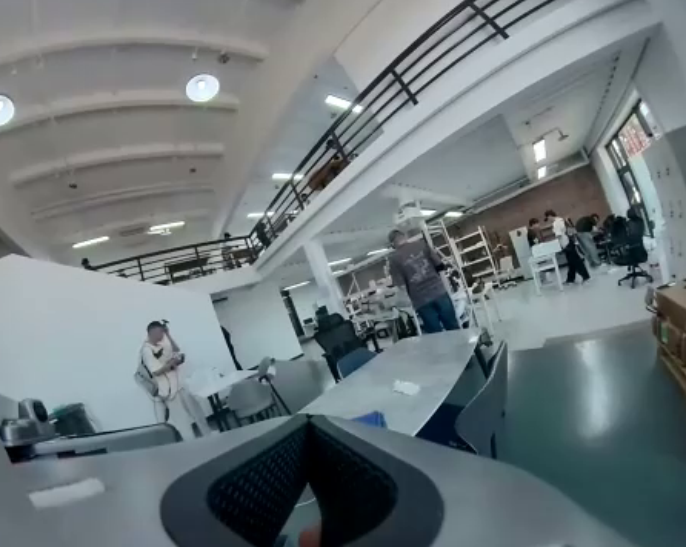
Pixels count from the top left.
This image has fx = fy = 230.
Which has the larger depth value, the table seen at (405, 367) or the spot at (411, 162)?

spot at (411, 162)

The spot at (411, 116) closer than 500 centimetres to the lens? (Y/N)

Y

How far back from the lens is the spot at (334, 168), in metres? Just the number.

3.742

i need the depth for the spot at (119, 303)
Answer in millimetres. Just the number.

2482

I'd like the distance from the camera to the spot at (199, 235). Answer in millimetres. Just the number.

7500

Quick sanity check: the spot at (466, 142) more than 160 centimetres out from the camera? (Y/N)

Y

